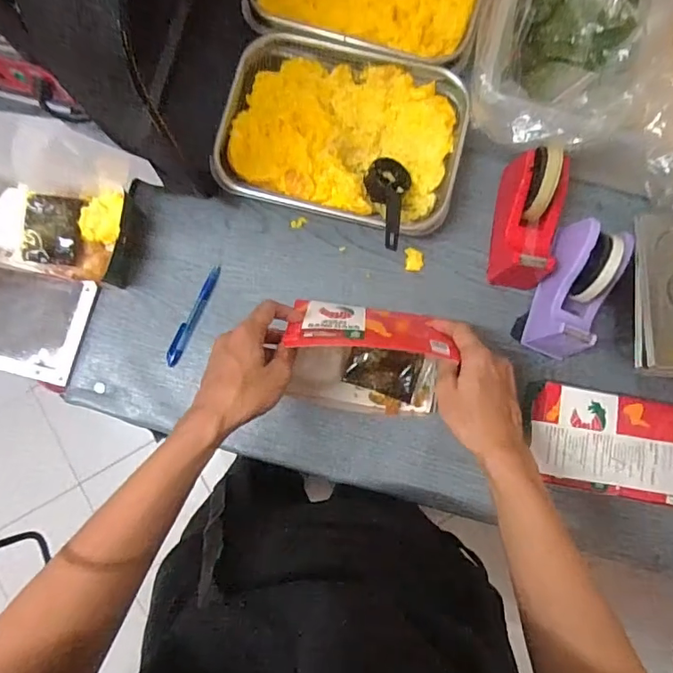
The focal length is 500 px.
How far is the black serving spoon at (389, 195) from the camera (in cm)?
61.3
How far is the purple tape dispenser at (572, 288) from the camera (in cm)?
59.4
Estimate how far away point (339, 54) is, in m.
0.61
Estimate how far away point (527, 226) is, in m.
0.57
